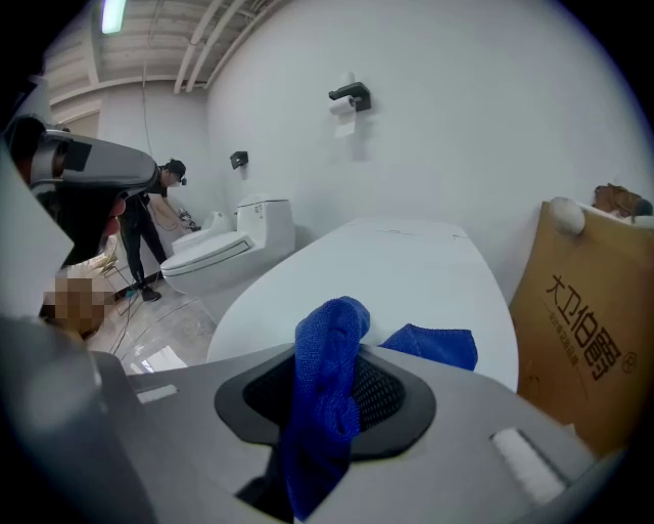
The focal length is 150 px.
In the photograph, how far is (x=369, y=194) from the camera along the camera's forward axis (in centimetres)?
71.8

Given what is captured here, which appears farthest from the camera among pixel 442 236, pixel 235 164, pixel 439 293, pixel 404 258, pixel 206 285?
pixel 235 164

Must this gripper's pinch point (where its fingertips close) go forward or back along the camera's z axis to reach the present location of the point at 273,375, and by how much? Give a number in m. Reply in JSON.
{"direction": "back", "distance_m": 0.040}

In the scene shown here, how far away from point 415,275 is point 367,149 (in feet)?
2.274

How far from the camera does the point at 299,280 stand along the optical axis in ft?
0.771

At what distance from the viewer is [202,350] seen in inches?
24.05

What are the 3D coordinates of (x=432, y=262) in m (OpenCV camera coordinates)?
(0.196, -0.001, 0.253)

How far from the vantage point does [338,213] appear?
2.829 feet

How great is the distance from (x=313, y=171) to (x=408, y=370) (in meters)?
1.000

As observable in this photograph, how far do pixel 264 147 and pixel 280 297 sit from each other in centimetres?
132.6

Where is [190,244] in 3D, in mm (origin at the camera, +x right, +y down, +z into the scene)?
(-1302, -180, 1192)

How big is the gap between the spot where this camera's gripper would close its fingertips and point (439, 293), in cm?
17.8

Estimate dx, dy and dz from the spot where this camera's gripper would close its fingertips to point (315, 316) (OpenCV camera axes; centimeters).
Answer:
(0.0, -1.9, -1.2)

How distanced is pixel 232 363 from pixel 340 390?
0.063 meters

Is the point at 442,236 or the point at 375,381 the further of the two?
the point at 442,236

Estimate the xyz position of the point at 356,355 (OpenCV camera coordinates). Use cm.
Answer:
(1.7, 5.5, 8.4)

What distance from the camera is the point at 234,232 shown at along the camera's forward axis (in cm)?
82.4

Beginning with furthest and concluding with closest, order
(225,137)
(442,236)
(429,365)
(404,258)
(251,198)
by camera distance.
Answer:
(225,137) > (251,198) > (442,236) > (404,258) > (429,365)

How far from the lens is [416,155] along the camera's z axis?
52.1 centimetres

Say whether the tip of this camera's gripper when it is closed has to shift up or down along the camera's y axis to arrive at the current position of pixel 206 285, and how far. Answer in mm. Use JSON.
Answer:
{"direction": "down", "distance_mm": 49}

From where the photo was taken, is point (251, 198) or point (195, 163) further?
point (195, 163)

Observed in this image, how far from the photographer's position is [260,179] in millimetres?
1166

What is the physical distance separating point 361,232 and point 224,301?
755 millimetres

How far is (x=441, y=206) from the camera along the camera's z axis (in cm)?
54.3

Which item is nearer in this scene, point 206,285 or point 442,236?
point 442,236

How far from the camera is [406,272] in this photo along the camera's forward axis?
0.235 m

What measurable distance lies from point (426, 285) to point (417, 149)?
638mm
